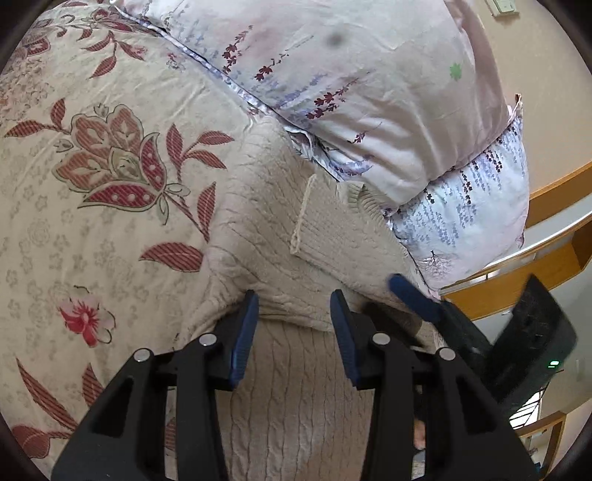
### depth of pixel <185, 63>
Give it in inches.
6.0 inches

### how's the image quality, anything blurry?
Mostly sharp and evenly lit, with some blur on the arm at right.

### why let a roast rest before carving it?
Resting lets the juices settle back into the meat so less runs out when you cut it.

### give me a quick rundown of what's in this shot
An open black gripper is over a cream cable-knit garment on a floral bedsheet, with patterned pillows behind it and another dark robot arm at the right.

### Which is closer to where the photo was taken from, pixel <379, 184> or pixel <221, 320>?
Pixel <221, 320>

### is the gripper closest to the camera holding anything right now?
No, its two fingers are open with nothing gripped between them.

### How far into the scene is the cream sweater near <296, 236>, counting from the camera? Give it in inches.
6.8 inches

